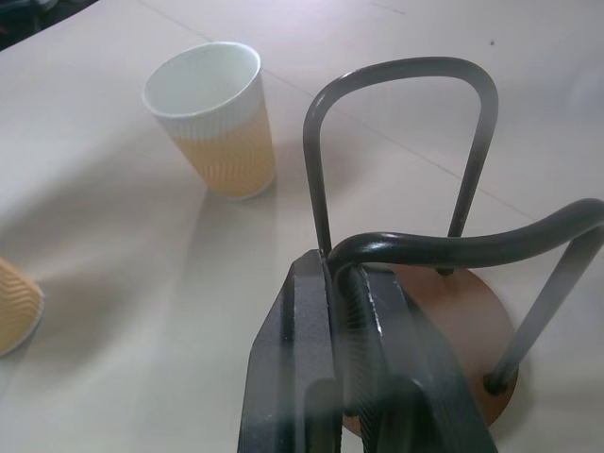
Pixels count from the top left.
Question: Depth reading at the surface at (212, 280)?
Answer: Approximately 24.2cm

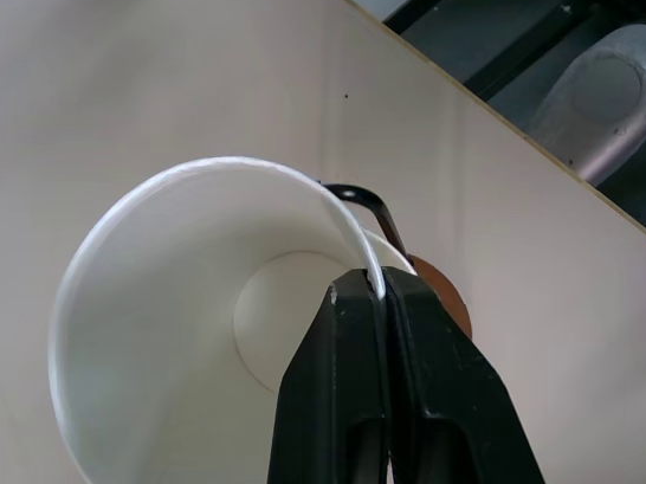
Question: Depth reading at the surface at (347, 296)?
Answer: Approximately 7.7cm

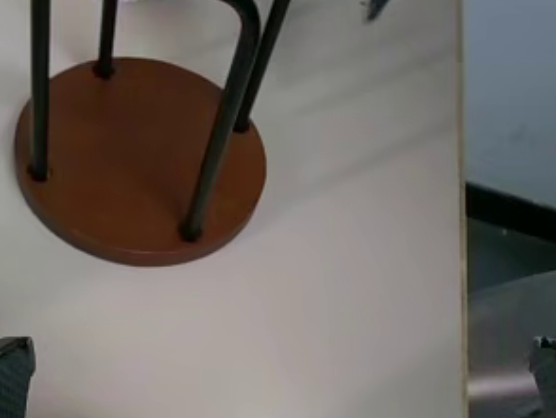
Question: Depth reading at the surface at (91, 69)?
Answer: Approximately 32.9cm

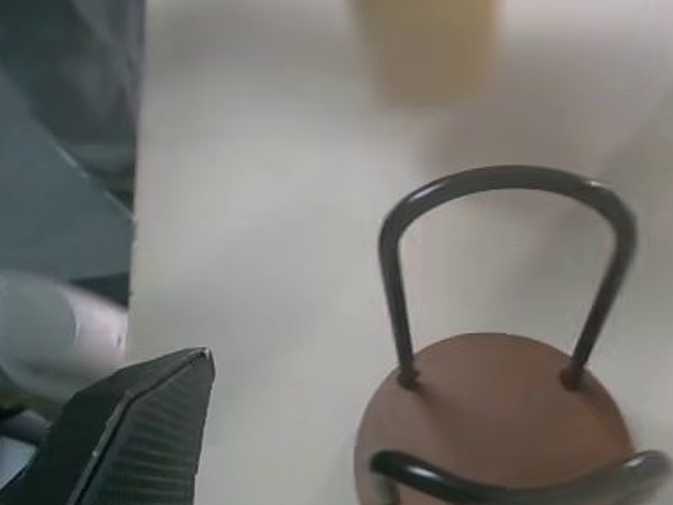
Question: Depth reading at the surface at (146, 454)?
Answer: Approximately 7.7cm

